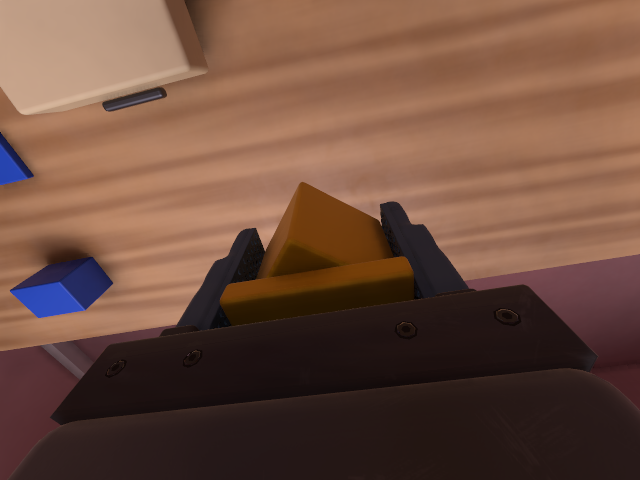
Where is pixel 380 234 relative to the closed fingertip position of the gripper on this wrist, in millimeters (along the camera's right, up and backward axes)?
(30, -3, 22)

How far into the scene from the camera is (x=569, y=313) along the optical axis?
144.5 centimetres

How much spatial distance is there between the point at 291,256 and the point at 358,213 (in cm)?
6.1

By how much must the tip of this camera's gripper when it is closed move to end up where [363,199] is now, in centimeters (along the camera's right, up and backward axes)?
(5.3, 4.3, -16.4)

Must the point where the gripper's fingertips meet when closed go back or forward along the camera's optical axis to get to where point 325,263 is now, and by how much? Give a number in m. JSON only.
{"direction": "back", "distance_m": 0.062}

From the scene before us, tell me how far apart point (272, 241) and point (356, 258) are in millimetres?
56

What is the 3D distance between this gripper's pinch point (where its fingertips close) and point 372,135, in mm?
174

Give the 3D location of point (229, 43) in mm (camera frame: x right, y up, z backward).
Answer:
(-83, 180, -240)

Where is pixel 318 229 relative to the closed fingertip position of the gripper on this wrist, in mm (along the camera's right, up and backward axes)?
(0, -1, 51)

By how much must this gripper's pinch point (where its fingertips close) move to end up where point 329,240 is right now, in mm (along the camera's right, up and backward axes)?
(4, -6, 54)

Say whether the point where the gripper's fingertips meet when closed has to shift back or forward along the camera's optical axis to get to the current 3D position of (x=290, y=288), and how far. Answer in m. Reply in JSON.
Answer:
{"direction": "back", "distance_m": 0.067}

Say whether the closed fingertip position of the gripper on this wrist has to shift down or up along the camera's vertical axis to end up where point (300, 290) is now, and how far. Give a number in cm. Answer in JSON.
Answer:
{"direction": "down", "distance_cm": 2.2}

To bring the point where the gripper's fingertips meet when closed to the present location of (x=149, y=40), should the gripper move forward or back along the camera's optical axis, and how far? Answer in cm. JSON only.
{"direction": "forward", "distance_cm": 2.0}

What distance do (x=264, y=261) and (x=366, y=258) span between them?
5.5cm

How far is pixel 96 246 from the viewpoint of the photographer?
35.4 cm

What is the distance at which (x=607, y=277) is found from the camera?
131.6 cm

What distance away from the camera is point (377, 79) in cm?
25.3

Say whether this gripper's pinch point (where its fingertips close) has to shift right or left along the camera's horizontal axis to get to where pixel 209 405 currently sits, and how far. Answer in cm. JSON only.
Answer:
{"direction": "left", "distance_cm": 2.3}

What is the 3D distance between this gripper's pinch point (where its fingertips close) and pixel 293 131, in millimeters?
169

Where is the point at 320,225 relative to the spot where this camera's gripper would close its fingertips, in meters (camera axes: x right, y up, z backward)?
(0.000, 0.000, 0.048)
